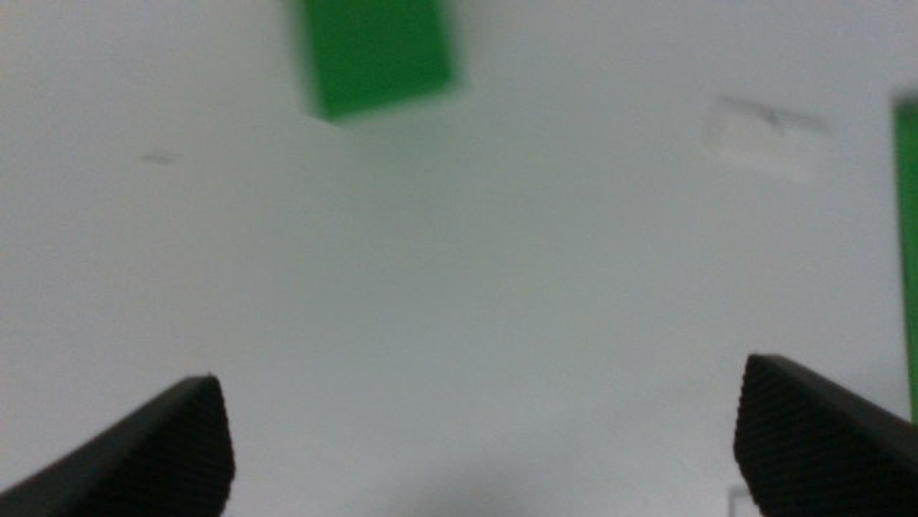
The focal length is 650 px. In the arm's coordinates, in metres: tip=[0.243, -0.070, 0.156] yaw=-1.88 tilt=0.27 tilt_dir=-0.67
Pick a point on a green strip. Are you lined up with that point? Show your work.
Green strip: pixel (908, 244)
Going straight down, the gripper lands at: (438, 299)
Offset right in the image ~ 0.209 m
Offset up in the image ~ 0.022 m
Image right, in the arm's axes = (cos(yaw), sin(yaw)) = (cos(-1.88), sin(-1.88)) = (-0.304, -0.953)
Image up, in the arm's axes = (-sin(yaw), cos(yaw)) = (0.953, -0.304)
Move = offset right * image right + offset up * image up = 0.209 * (-0.304, -0.953) + 0.022 * (0.953, -0.304) = (-0.043, -0.206) m
New position = tip + move = (0.243, -0.070) + (-0.043, -0.206) = (0.200, -0.276) m
Length of the move = sqrt((-0.043)**2 + (-0.206)**2) = 0.210 m
Lined up (within 0.02 m)? 0.210 >= 0.02, so no
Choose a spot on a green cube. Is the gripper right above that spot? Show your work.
Green cube: pixel (376, 55)
Going straight down, the gripper lands at: (438, 299)
Offset right in the image ~ -0.023 m
Offset up in the image ~ 0.090 m
Image right, in the arm's axes = (cos(yaw), sin(yaw)) = (cos(-1.88), sin(-1.88)) = (-0.304, -0.953)
Image up, in the arm's axes = (-sin(yaw), cos(yaw)) = (0.953, -0.304)
Move = offset right * image right + offset up * image up = -0.023 * (-0.304, -0.953) + 0.090 * (0.953, -0.304) = (0.093, -0.005) m
New position = tip + move = (0.243, -0.070) + (0.093, -0.005) = (0.336, -0.075) m
Length of the move = sqrt(0.093**2 + (-0.005)**2) = 0.093 m
Lined up (within 0.02 m)? 0.093 >= 0.02, so no
